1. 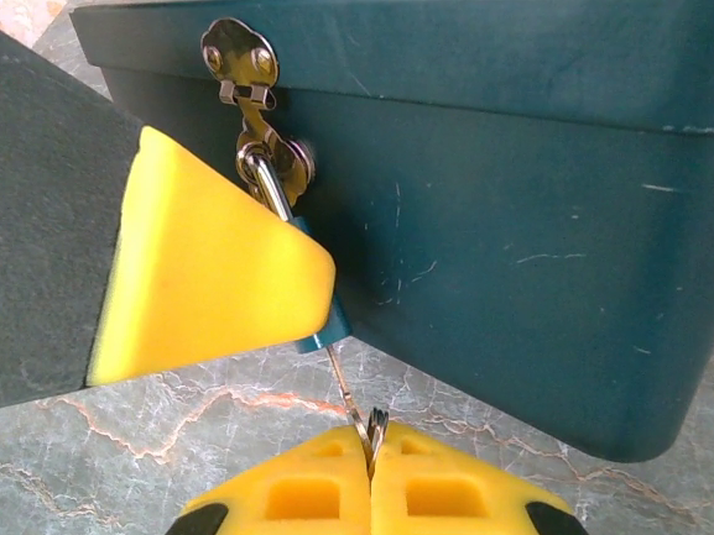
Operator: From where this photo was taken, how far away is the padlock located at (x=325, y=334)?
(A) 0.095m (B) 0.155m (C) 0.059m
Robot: (A) 0.095m
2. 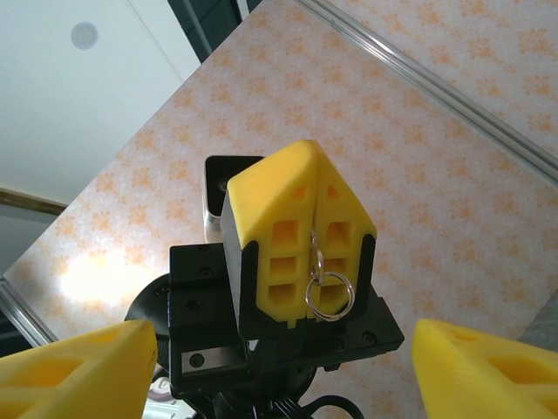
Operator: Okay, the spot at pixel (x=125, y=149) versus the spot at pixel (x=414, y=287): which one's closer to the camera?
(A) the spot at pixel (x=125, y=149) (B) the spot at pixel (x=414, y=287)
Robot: (B) the spot at pixel (x=414, y=287)
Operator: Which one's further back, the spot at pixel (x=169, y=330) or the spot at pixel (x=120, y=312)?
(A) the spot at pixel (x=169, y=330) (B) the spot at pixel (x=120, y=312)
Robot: (B) the spot at pixel (x=120, y=312)
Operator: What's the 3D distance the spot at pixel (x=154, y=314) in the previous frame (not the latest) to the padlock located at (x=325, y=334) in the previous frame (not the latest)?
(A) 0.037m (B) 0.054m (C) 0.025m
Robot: (A) 0.037m
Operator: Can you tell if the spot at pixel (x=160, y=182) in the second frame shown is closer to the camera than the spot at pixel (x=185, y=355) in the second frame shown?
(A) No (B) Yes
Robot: (A) No
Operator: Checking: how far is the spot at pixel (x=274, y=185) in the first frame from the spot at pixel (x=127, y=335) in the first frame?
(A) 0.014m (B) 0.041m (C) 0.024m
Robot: (B) 0.041m
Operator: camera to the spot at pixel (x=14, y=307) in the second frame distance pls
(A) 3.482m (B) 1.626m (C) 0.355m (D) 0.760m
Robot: (D) 0.760m
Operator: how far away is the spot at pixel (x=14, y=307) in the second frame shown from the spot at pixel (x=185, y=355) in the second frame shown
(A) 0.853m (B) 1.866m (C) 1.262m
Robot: (A) 0.853m
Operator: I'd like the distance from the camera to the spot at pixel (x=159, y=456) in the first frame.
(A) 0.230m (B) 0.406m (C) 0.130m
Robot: (A) 0.230m
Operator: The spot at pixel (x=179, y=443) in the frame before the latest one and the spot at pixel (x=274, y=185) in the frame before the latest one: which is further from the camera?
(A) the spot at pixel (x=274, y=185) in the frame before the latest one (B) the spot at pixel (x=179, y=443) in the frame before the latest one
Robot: (B) the spot at pixel (x=179, y=443) in the frame before the latest one
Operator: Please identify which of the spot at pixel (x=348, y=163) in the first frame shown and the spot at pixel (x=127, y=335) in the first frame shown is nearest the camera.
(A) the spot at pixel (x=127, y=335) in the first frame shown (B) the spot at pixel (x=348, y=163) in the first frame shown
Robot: (A) the spot at pixel (x=127, y=335) in the first frame shown
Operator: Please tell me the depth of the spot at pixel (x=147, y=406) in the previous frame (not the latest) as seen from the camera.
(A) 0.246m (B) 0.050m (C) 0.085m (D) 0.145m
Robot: (A) 0.246m
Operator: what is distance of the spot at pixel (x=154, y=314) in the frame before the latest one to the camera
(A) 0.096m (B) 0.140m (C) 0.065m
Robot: (C) 0.065m
